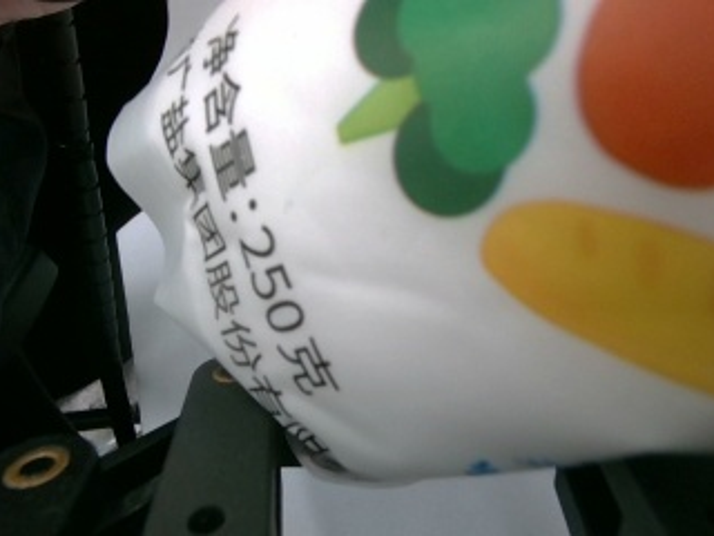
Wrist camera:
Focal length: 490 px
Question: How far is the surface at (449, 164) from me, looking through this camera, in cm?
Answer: Approximately 4.7cm.

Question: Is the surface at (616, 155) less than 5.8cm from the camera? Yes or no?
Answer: Yes.

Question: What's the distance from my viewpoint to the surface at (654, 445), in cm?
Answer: Approximately 4.9cm.

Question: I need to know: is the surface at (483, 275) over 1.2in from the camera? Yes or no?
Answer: Yes.

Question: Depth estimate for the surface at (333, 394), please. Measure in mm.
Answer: Approximately 64mm.

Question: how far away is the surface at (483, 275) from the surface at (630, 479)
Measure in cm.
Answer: Approximately 4.0cm.

